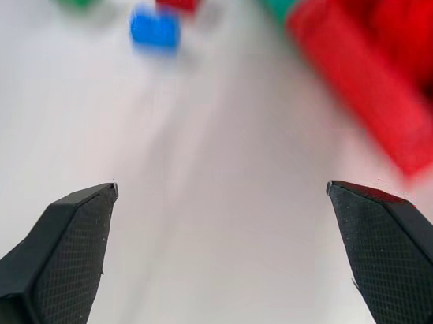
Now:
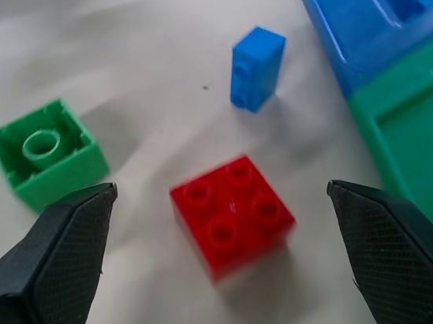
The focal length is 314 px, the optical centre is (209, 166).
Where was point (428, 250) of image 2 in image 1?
on the gripper
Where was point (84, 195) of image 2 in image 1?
on the gripper
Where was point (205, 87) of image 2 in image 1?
out of view
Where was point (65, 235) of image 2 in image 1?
on the gripper
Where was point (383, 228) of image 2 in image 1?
on the gripper
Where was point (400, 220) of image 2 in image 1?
on the gripper
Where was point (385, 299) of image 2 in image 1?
on the gripper
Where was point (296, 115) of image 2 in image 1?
out of view
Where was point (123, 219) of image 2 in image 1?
[116, 21]
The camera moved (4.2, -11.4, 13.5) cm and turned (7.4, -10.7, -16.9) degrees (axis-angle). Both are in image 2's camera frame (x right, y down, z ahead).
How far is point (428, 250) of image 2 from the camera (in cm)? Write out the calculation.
Match in image 1: it moves with the camera, so can't triangulate
Depth by eye ≈ 6.1 cm
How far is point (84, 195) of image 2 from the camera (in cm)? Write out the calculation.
Match in image 1: it moves with the camera, so can't triangulate
Depth by eye ≈ 8.5 cm
